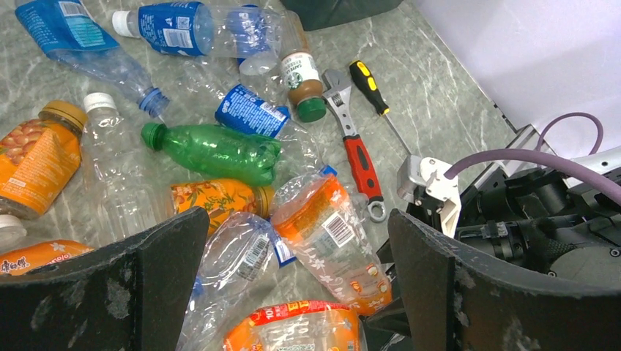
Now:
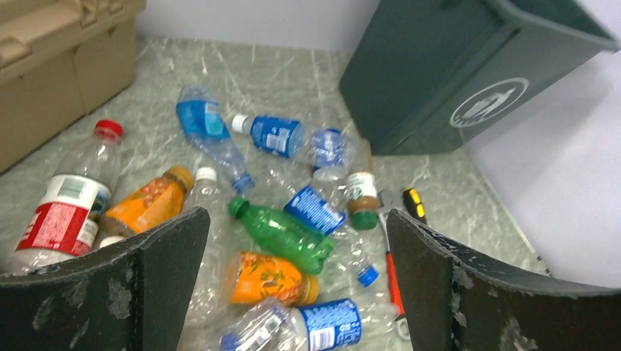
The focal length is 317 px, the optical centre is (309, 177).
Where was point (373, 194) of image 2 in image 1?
[316, 77]
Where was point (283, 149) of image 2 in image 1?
[189, 44]
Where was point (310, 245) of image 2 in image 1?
[253, 155]
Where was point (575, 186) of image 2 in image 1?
[530, 17]
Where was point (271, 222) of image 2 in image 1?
[199, 143]
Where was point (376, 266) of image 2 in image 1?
[334, 158]
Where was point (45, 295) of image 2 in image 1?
on the gripper
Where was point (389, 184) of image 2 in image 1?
[332, 62]
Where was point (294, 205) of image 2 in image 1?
[225, 110]
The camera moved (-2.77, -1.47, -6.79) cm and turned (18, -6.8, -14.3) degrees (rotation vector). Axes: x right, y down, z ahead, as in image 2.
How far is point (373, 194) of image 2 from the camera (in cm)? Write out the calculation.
In image 1: (316, 77)
Lens distortion: small
With the camera's turn undone = (316, 77) rotated by (-18, 6.8, 14.3) degrees = (364, 187)
Shift in x = 364 - 373 = -9 px, too small to triangulate
Depth by eye ≈ 53.3 cm
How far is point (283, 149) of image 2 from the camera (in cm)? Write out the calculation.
In image 1: (189, 44)
Lens distortion: small
With the camera's turn undone = (189, 44) rotated by (-18, 6.8, 14.3) degrees = (259, 134)
Shift in x = 259 - 283 = -24 px
Pixels from centre = 259 - 309 = -50 px
Depth = (focal length · move right - pixels from centre · move ahead) / shift = (317 · (-2.77) - (-50) · (-6.79)) / (-24) = (-878.09 - 339.5) / (-24) = -1217.59 / (-24) = 50.7 cm
